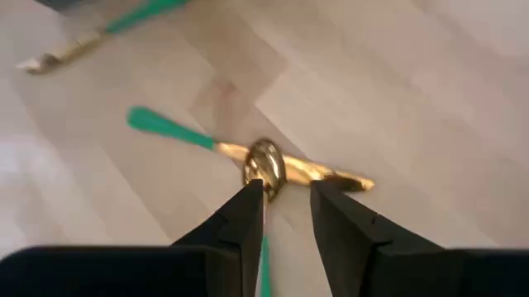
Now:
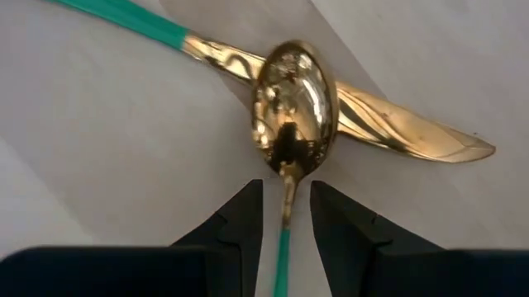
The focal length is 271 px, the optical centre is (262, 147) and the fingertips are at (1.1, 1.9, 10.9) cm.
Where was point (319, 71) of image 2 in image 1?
[276, 150]
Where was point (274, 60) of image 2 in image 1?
[254, 147]
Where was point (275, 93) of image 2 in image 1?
[256, 165]
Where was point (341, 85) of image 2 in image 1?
[288, 157]
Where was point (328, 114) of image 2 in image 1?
[277, 172]
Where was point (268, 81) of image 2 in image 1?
[251, 160]
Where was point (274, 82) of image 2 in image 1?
[256, 158]
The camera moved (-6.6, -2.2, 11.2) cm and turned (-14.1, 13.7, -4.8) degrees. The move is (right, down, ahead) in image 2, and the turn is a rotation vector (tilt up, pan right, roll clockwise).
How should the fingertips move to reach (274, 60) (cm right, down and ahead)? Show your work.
Same point in image 1: (254, 147)
Lens distortion: small
Corrected for the turn = (254, 147) rotated by (14.1, -13.7, 4.8) degrees = (189, 74)
Disparity in x = 189 − 274 = -85 px
Pixels from centre = 189 − 262 = -73 px
Depth = (focal length × move right − pixels from centre × move ahead) ÷ disparity = (271 × (-6.6) − (-73) × 11.2) ÷ (-85) = (-1788.6 − (-817.6)) ÷ (-85) = -971 ÷ (-85) = 11.4 cm
Right of the camera = (x − centre x) × depth ÷ focal length = (274 − 262) × 11.4 ÷ 271 = 0.5 cm
Down from the camera = (y − centre y) × depth ÷ focal length = (60 − 147) × 11.4 ÷ 271 = -3.7 cm
From the fingertips = (right, down, depth) − fingertips = (0.5, -3.7, 11.4) − (1.1, 1.9, 10.9) = (-0.6, -5.6, 0.5) cm
Between the fingers? no
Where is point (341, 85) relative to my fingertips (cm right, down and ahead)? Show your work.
Same point in image 1: (288, 157)
Lens distortion: small
Corrected for the turn = (288, 157) rotated by (14.1, -13.7, 4.8) degrees = (224, 89)
Disparity in x = 224 − 341 = -117 px
Pixels from centre = 224 − 262 = -38 px
Depth = (focal length × move right − pixels from centre × move ahead) ÷ disparity = (271 × (-6.6) − (-38) × 11.2) ÷ (-117) = (-1788.6 − (-425.6)) ÷ (-117) = -1363 ÷ (-117) = 11.6 cm
Right of the camera = (x − centre x) × depth ÷ focal length = (341 − 262) × 11.6 ÷ 271 = 3.4 cm
Down from the camera = (y − centre y) × depth ÷ focal length = (85 − 147) × 11.6 ÷ 271 = -2.7 cm
From the fingertips = (right, down, depth) − fingertips = (3.4, -2.7, 11.6) − (1.1, 1.9, 10.9) = (2.3, -4.6, 0.7) cm
Between the fingers? no
